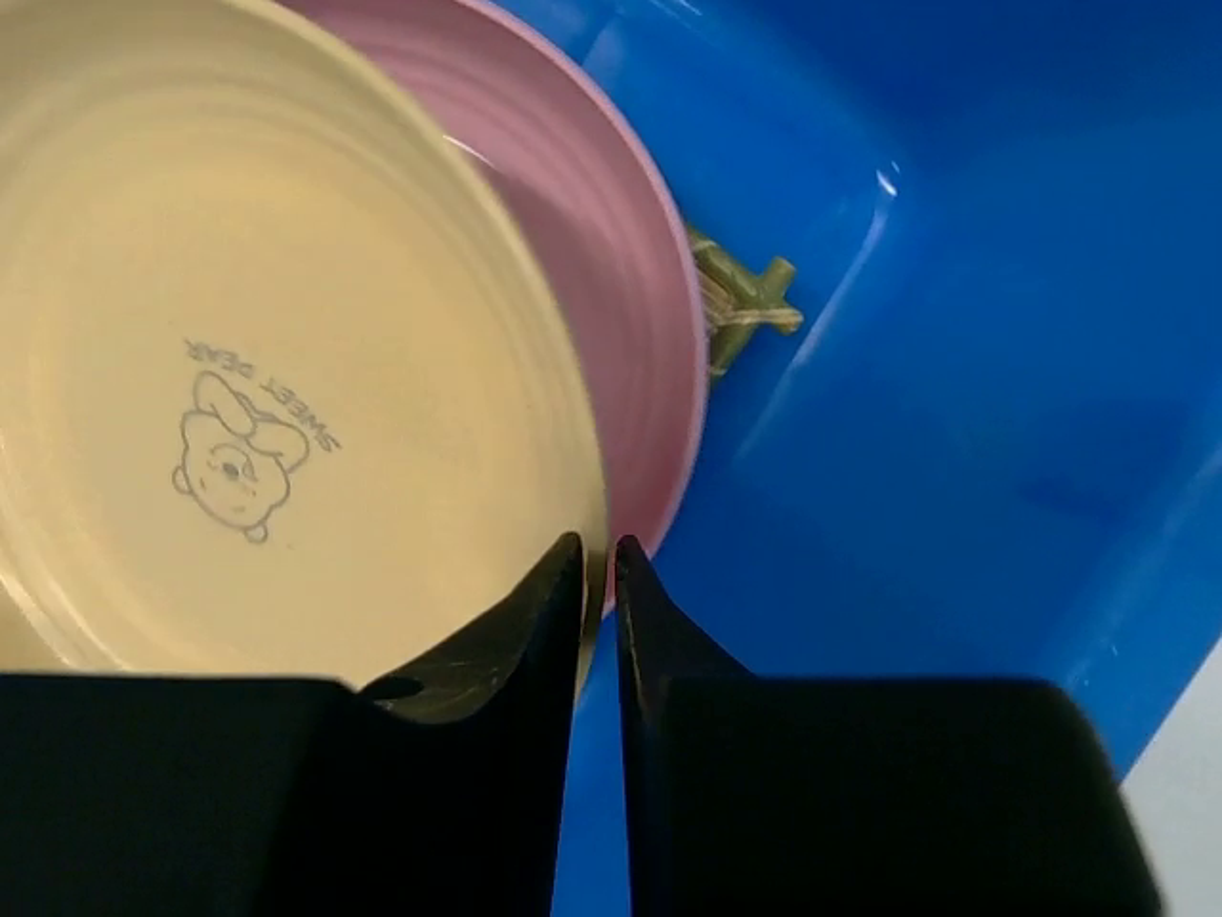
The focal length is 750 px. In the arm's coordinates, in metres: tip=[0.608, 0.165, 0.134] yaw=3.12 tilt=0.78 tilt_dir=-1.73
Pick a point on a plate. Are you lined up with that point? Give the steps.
Plate: pixel (298, 438)
Spot straight below the gripper: (597, 546)
Offset right in the image: about -0.064 m
Offset up in the image: about 0.021 m
Image right, in the arm's axes = (cos(yaw), sin(yaw)) = (cos(3.12), sin(3.12)) = (-1.000, 0.022)
Image up, in the arm's axes = (-sin(yaw), cos(yaw)) = (-0.022, -1.000)
Move = offset right * image right + offset up * image up = -0.064 * (-1.000, 0.022) + 0.021 * (-0.022, -1.000) = (0.064, -0.022) m
New position = tip + move = (0.608, 0.165) + (0.064, -0.022) = (0.672, 0.143) m
Distance to move = sqrt(0.064^2 + (-0.022)^2) = 0.068 m
Lined up (within 0.02 m)? 0.068 >= 0.02, so no
